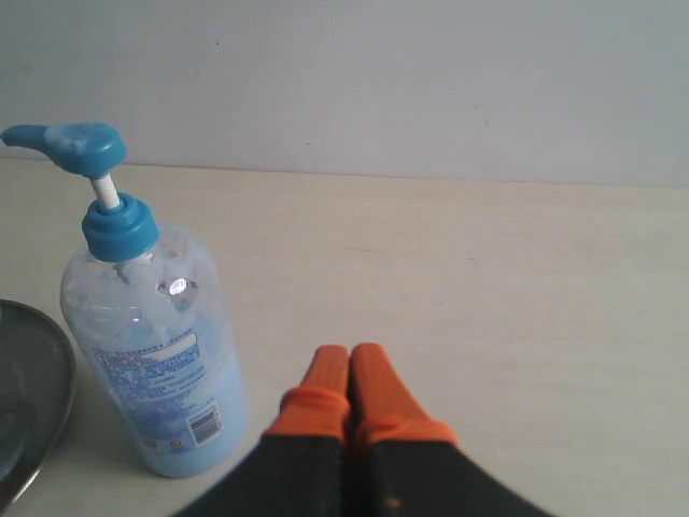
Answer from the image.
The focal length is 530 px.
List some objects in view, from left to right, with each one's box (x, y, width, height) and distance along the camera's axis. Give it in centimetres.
- dark gray plate: [0, 301, 75, 213]; 45.4 cm
- blue soap pump bottle: [0, 123, 247, 354]; 28.3 cm

